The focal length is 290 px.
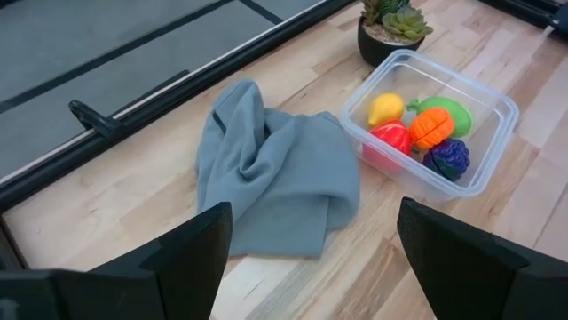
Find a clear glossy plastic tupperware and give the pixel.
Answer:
(493, 112)

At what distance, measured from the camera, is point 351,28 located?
0.521m

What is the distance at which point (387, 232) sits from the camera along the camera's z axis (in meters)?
0.328

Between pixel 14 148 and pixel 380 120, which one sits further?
pixel 14 148

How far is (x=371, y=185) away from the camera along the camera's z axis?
0.358m

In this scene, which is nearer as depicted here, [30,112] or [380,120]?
[380,120]

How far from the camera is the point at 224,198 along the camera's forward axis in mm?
275

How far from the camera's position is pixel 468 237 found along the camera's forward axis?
0.236 feet

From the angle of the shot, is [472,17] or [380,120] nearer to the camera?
[380,120]

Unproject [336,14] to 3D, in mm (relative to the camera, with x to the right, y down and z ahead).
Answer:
(95, -281, 543)

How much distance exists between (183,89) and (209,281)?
1.230ft

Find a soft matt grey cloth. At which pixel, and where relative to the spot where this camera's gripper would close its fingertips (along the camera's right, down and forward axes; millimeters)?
[276,173], offset (-21, -8, 185)

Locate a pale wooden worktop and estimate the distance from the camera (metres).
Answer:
(107, 204), 0.330 metres

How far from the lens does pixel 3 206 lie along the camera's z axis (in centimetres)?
31.7

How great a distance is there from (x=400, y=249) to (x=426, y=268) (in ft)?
0.834

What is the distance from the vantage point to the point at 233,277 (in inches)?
11.63

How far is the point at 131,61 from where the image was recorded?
163.7cm

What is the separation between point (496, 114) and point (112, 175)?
485mm

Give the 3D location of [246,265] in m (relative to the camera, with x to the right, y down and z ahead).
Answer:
(-0.043, 0.108, 0.302)

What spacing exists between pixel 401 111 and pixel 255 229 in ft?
0.788
